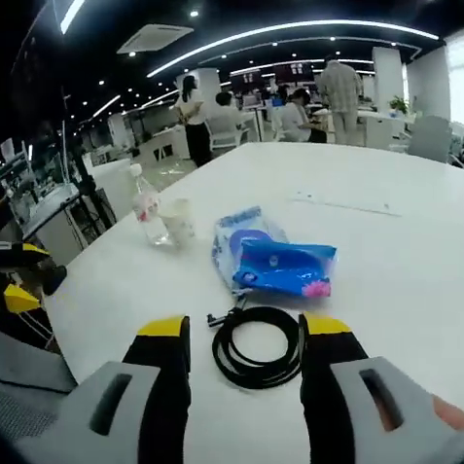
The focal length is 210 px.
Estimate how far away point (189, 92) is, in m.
2.328
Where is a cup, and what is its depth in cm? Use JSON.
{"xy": [175, 213], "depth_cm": 35.6}
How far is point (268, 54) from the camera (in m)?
3.930
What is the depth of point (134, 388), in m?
0.041
